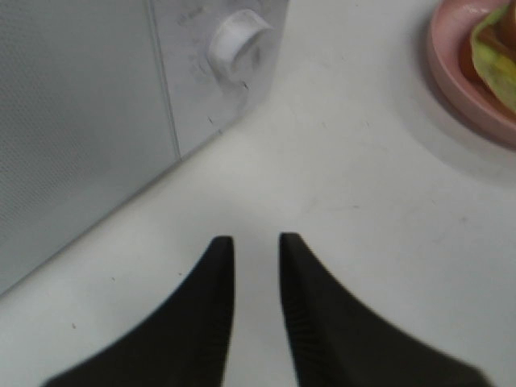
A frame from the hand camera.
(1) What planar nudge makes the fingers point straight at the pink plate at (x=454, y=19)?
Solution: 193 mm right, 76 mm up
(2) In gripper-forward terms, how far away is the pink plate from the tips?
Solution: around 307 mm
